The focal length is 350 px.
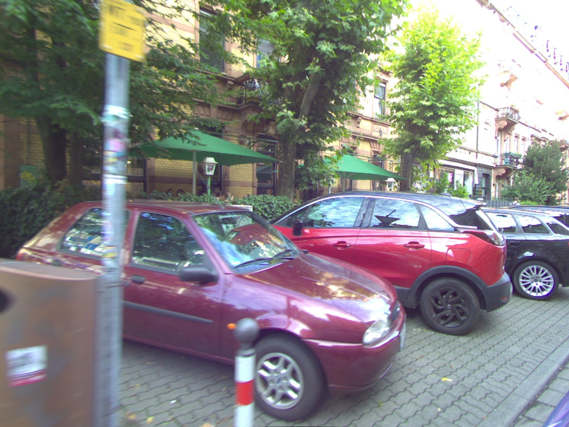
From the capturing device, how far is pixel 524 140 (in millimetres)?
31483

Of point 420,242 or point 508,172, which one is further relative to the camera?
point 508,172

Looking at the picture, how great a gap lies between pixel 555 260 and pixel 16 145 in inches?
460

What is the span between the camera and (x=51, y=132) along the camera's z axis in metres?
6.46

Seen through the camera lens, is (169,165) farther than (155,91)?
Yes

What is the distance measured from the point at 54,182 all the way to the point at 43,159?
462 millimetres

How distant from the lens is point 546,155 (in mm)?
25835

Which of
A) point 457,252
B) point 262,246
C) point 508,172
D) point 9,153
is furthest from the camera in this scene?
point 508,172

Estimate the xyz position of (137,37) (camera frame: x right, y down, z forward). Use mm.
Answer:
(-504, -584, 1240)

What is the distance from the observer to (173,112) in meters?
4.68

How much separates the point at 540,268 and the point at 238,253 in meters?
4.89

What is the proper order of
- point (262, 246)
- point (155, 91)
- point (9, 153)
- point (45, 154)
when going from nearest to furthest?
1. point (155, 91)
2. point (262, 246)
3. point (45, 154)
4. point (9, 153)

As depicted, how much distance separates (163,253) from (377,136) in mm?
15866

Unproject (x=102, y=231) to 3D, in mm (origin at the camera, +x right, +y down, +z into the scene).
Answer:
(-1886, 183, 3786)

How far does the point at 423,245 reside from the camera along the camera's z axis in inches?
159

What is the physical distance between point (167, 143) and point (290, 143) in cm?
340

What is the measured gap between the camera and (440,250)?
13.0 ft

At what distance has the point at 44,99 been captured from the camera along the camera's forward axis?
13.7 feet

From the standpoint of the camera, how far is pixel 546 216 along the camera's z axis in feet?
18.3

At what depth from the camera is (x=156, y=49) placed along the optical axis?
4.18 feet

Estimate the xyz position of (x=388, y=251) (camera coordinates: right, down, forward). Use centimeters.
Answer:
(125, 43, 421)

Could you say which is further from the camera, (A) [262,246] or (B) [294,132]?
(B) [294,132]

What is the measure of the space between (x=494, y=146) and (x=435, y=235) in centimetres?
2809
